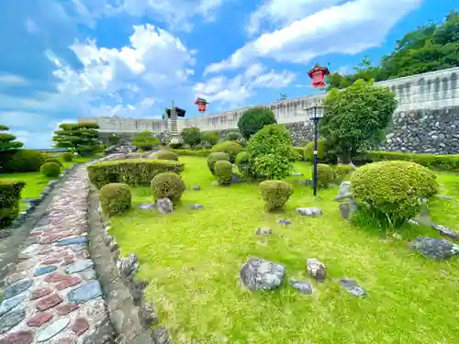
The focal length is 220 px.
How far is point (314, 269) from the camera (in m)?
2.785
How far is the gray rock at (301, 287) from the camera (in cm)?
260.5
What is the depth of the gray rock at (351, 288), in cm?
256.6
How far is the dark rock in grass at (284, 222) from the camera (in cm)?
448.8
